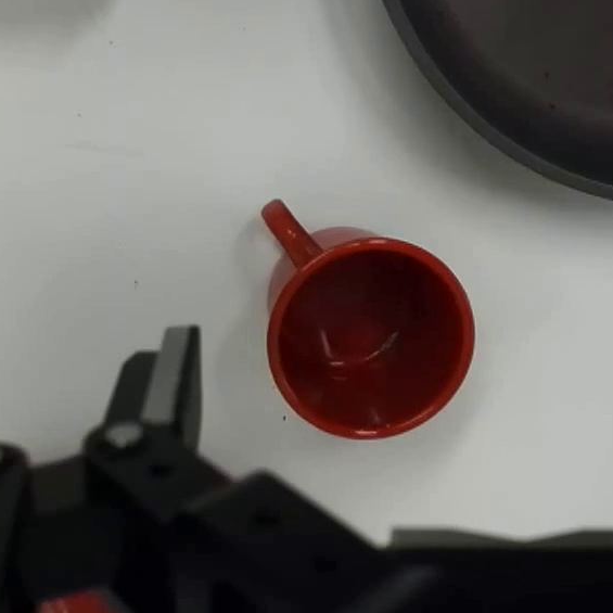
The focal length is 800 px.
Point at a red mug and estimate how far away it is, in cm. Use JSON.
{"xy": [373, 332], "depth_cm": 42.3}
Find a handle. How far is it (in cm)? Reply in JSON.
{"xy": [301, 247], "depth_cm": 35.0}
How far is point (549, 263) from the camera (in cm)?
42.8
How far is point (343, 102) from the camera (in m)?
0.405
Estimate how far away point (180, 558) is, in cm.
9.7
